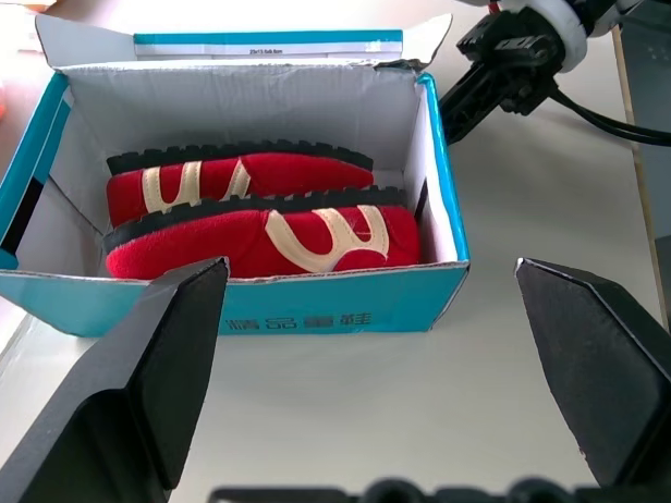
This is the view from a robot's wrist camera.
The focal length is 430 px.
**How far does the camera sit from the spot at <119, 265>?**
Somewhere near 19.9 centimeters.

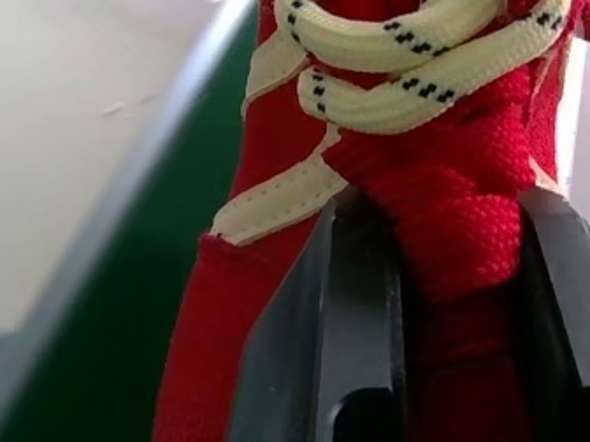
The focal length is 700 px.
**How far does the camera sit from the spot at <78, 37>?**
Somewhere near 28.2 centimeters.

